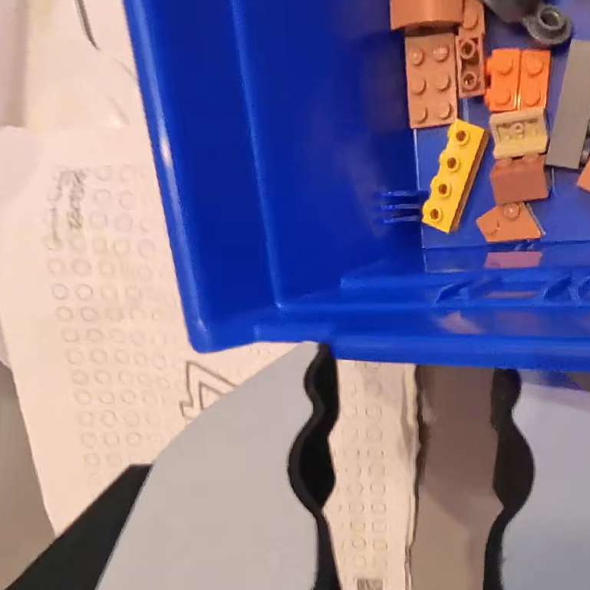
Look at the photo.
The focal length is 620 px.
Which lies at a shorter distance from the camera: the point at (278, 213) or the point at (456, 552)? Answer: The point at (278, 213).
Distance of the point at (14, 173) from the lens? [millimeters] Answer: 262 mm.
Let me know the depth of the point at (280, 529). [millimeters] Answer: 78 mm.
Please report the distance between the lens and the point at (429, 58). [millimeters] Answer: 192 mm.
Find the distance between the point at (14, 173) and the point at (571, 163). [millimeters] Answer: 198 mm.
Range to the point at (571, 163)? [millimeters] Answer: 170 mm.
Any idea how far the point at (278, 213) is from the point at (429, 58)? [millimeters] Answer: 74 mm.
